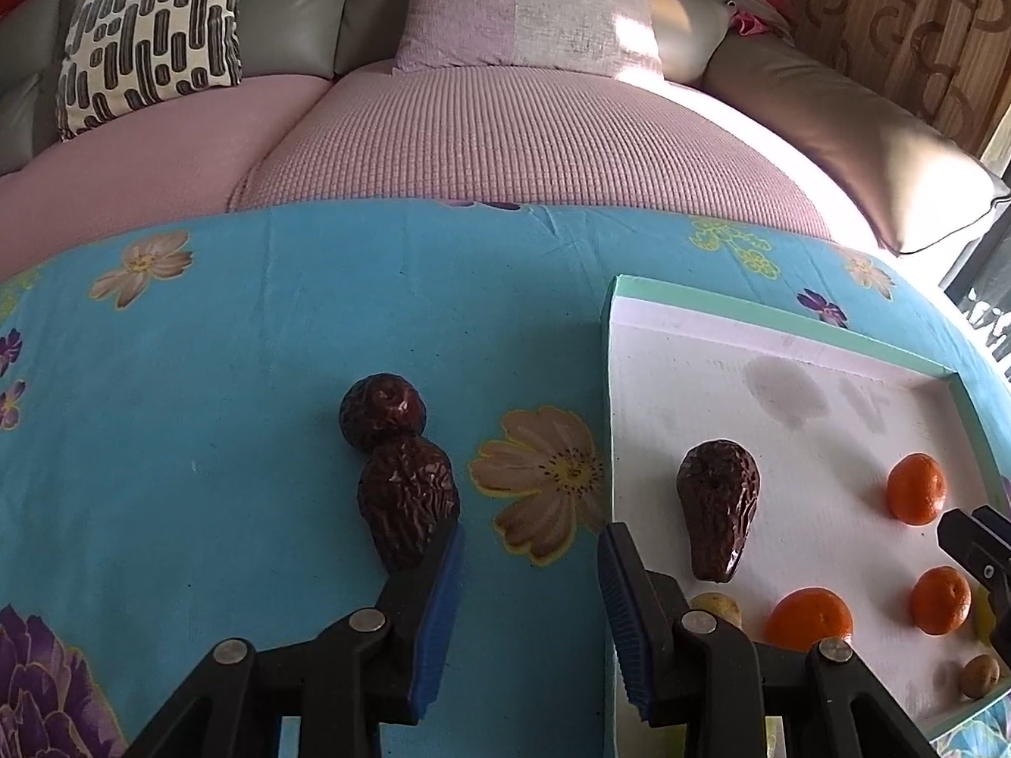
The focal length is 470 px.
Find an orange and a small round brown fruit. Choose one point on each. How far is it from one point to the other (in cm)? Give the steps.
Orange: pixel (807, 617), depth ≈ 13.5 cm
Small round brown fruit: pixel (382, 408), depth ≈ 15.8 cm
Gap in the image plane ≈ 17.1 cm
Depth gap = 15.8 − 13.5 = 2.3 cm
Straight-line distance = √(gap in the image plane² + depth gap²) = √(17.1² + 2.3²) = 17.3 cm
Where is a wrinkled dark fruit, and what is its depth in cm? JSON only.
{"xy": [718, 477], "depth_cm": 16.3}
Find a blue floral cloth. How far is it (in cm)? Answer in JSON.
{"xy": [133, 466], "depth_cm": 15.7}
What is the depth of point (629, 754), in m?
0.126
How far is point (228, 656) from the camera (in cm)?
5.9
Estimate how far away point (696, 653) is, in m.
0.070
